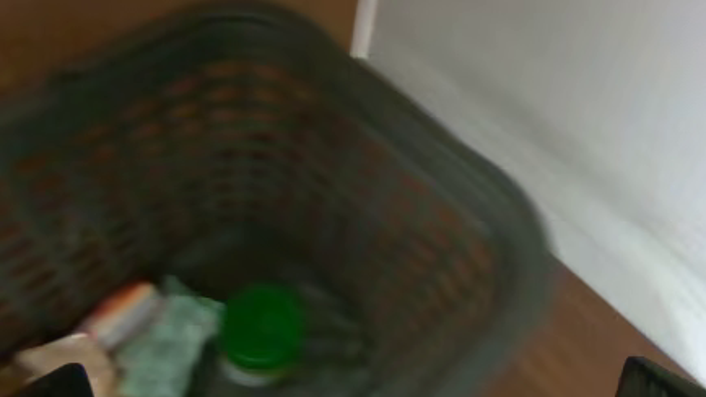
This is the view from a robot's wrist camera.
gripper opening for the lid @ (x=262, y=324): 6.7 cm
